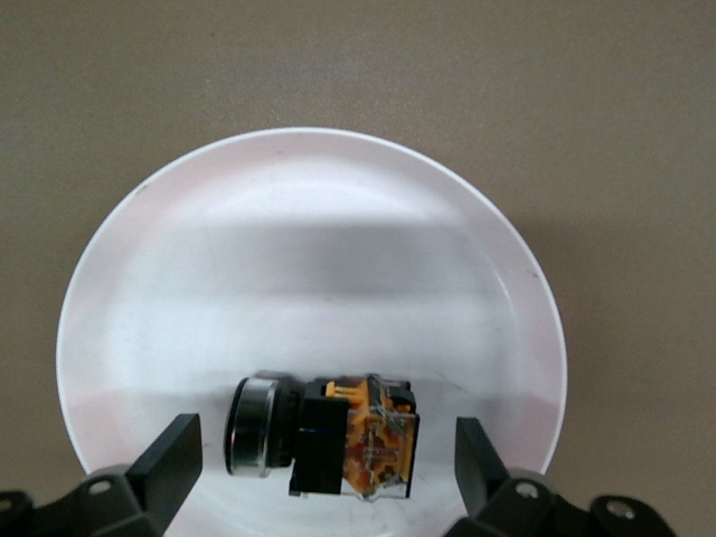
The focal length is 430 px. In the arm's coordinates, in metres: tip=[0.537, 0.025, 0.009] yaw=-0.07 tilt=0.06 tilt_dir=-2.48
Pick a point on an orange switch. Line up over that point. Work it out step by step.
Orange switch: pixel (324, 437)
Going straight down, the gripper lands at: (332, 427)
Gap right in the picture ≈ 0.000 m
Gap up in the picture ≈ 0.005 m (as if seen from straight overhead; perspective puts the point's pixel below the landing spot)
Picture right, in the arm's axes = (cos(yaw), sin(yaw)) = (cos(-0.07), sin(-0.07)) = (0.998, -0.070)
Picture up, in the arm's axes = (-sin(yaw), cos(yaw)) = (0.070, 0.998)
Move = gap right × picture right + gap up × picture up = 0.000 × (0.998, -0.070) + 0.005 × (0.070, 0.998) = (0.000, 0.005) m
Target = tip + move = (0.537, 0.025) + (0.000, 0.005) = (0.537, 0.030) m
Distance to move = √(0.000² + 0.005²) = 0.005 m
Lined up already (within 0.02 m)? 0.005 < 0.02, so yes
